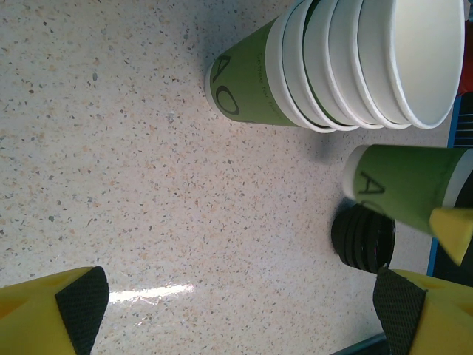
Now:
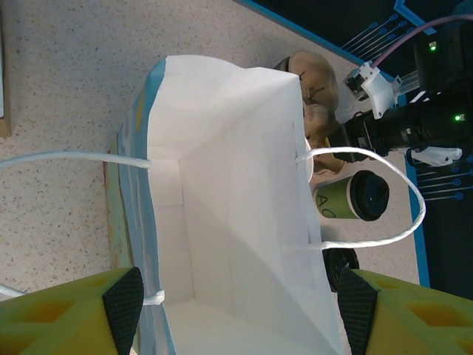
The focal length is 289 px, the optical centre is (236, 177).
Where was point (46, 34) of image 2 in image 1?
out of view
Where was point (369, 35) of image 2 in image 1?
out of view
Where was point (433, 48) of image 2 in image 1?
moved
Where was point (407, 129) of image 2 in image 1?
moved
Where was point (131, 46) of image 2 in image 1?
out of view
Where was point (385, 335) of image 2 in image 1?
on the gripper
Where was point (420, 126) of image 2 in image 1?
moved
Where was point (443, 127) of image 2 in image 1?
moved
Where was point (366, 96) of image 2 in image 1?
out of view
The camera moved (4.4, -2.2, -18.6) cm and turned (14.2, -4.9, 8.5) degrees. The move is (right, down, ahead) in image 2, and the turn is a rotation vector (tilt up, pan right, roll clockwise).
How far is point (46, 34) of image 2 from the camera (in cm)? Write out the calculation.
In image 1: out of view, so can't triangulate
Estimated depth ≈ 38.4 cm
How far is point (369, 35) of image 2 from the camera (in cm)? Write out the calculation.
In image 1: out of view, so can't triangulate
Estimated depth ≈ 71.7 cm
